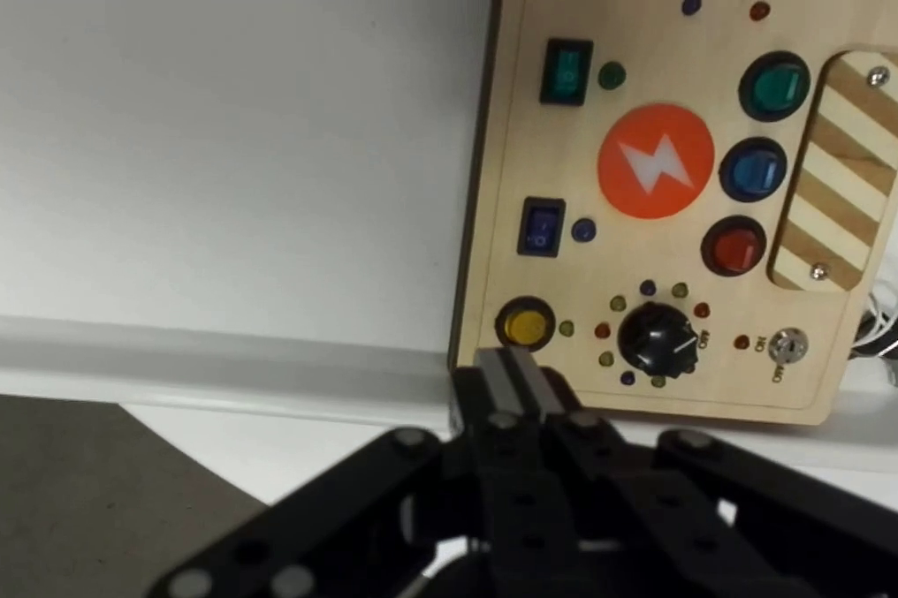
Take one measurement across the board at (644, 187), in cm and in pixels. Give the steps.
Real span ≈ 15.0 cm
Edges: (478, 166), (893, 220)
Span in pixels = √((893 - 478)² + (220 - 166)²) = 418 px
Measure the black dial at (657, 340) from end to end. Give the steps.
Real span ≈ 2.8 cm
Edges: (655, 377), (661, 304)
Span in pixels = √((661 - 655)² + (377 - 304)²) = 73 px
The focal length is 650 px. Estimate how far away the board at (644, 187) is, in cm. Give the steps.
Distance = focal length × real span / span in pixels = 650 × 15.0 / 418 = 23.3 cm
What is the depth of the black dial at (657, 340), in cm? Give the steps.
Distance = focal length × real span / span in pixels = 650 × 2.8 / 73 = 24.9 cm
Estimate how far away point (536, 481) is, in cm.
10.2
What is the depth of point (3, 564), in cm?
115.8
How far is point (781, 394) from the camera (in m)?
0.258
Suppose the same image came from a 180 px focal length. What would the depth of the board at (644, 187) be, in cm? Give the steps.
Distance = focal length × real span / span in pixels = 180 × 15.0 / 418 = 6.5 cm
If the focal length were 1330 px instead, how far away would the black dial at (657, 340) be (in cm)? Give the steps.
Distance = focal length × real span / span in pixels = 1330 × 2.8 / 73 = 51.0 cm
